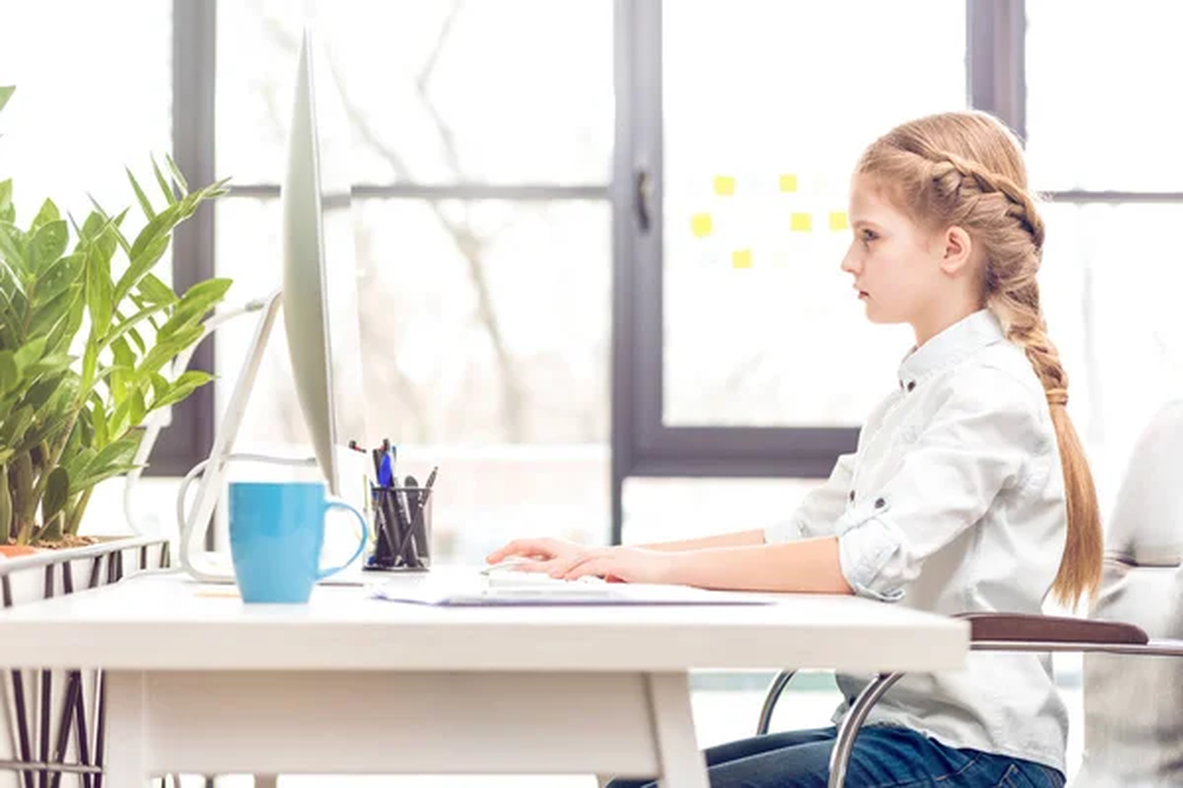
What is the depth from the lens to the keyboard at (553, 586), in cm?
234.2
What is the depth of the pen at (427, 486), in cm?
291.0
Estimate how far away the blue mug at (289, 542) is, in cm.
215.7
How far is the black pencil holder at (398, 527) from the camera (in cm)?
287.0
